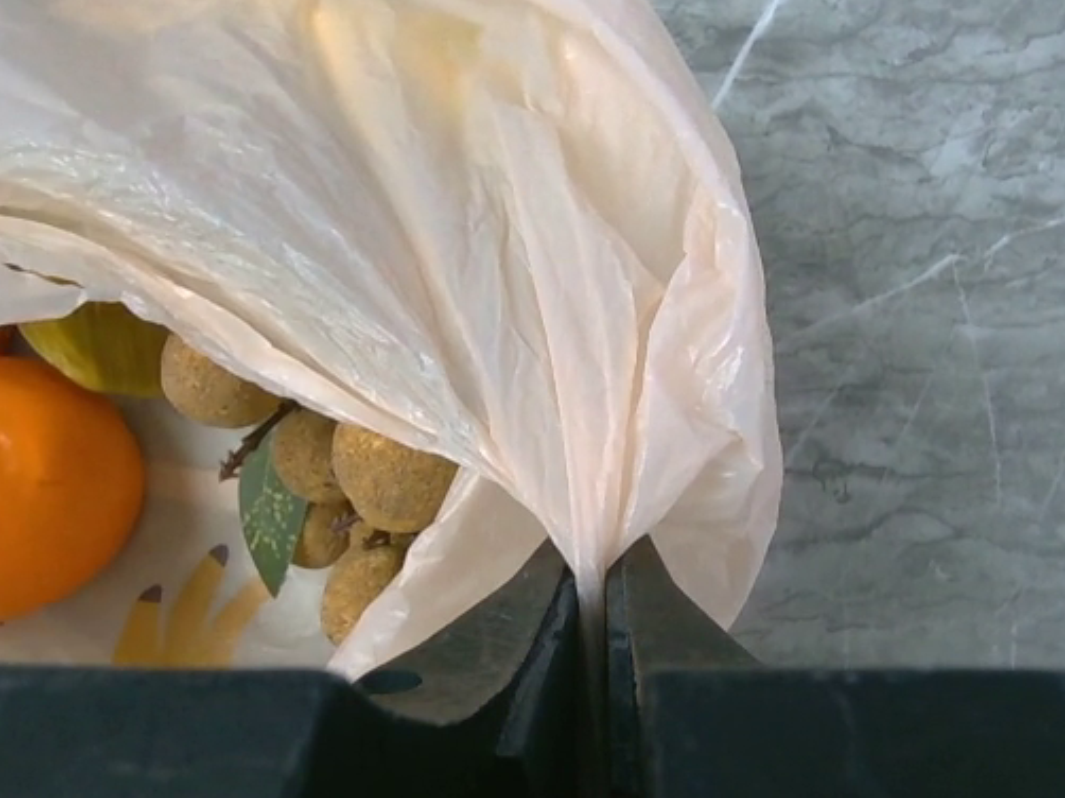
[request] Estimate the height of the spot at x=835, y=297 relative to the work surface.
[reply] 0 millimetres
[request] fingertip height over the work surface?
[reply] 94 millimetres
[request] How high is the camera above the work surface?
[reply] 240 millimetres
